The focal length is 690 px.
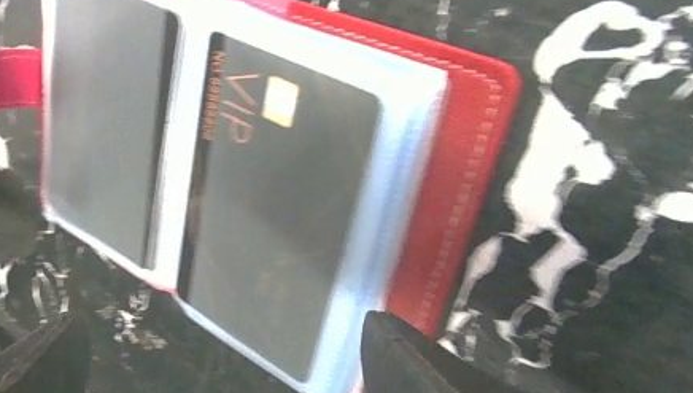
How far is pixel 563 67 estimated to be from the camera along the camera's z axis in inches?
5.83

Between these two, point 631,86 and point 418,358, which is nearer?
point 418,358

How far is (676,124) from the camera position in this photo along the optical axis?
0.462 feet

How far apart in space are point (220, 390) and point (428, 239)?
10.5 centimetres

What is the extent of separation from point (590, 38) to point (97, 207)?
15.8 centimetres

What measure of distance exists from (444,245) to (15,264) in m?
0.206

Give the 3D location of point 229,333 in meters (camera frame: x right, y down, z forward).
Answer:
(-0.036, 0.042, 0.205)

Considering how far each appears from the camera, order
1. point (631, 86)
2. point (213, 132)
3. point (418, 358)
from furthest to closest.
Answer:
1. point (213, 132)
2. point (631, 86)
3. point (418, 358)

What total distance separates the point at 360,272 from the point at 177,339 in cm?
9.5

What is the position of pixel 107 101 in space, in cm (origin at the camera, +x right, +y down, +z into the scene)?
(-7.5, -3.0, 20.8)

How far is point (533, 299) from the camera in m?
0.164

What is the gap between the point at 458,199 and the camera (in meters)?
0.165

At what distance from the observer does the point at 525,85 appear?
0.153m

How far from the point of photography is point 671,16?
0.137m

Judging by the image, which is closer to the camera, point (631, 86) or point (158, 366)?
point (631, 86)

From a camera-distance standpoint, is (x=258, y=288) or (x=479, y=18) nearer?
(x=479, y=18)

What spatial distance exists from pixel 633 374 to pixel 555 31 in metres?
0.075

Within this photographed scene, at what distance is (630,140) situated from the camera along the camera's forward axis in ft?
0.477

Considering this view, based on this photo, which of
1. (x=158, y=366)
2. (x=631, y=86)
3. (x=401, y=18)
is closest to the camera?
(x=631, y=86)

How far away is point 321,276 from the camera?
0.180m

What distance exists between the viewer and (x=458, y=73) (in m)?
0.157

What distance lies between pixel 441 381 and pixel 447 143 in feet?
0.239

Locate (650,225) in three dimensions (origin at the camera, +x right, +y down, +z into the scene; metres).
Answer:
(0.059, 0.006, 0.148)
